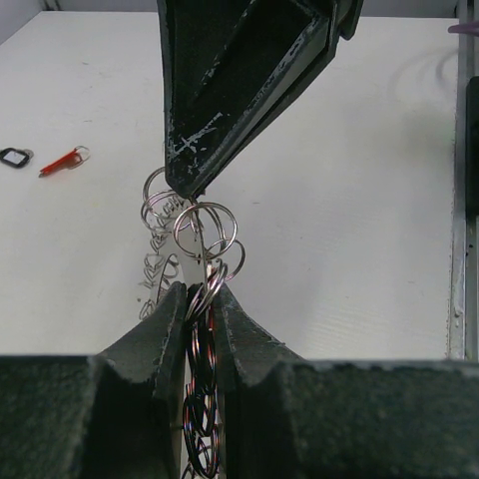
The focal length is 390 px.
Do I correct left or right to get aligned with the red-tagged key? -> Left.
Find the depth of the red-tagged key. No need to be exact. -> 45cm.
